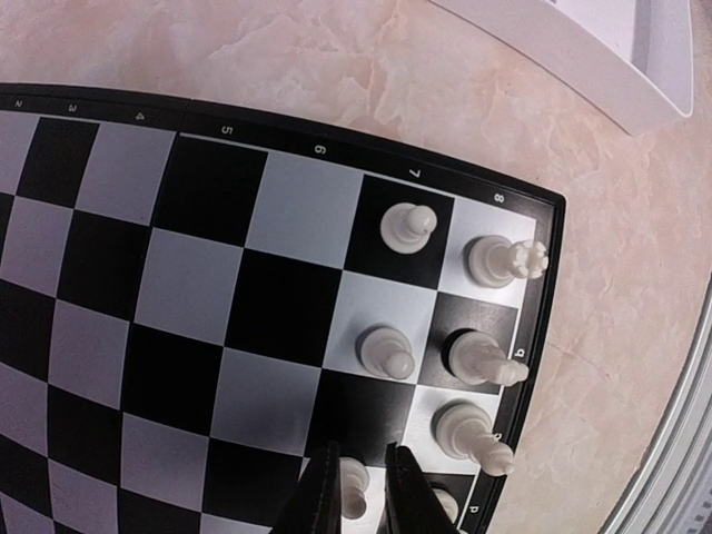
Comparing the spot at column 58, row 45 and the spot at column 645, row 18, the more distant object is the spot at column 645, row 18.
The depth of the white pawn located at column 354, row 487 is 11.7 cm.
The camera sees the board located at column 200, row 289 at a depth of 11.6 cm.
The distance between the camera and the spot at column 82, row 344 comes out to 10.9 cm.
From where the picture was taken, the spot at column 89, row 217 is about 11.1 cm away.
Measured point to point, the white pawn located at column 354, row 487 and the board located at column 200, row 289 are 8.1 cm apart.
Taking depth into account, the spot at column 89, row 217 and the spot at column 82, row 344 are 4.3 cm apart.
The distance between the lens and the spot at column 332, row 279 is 12.2 cm.
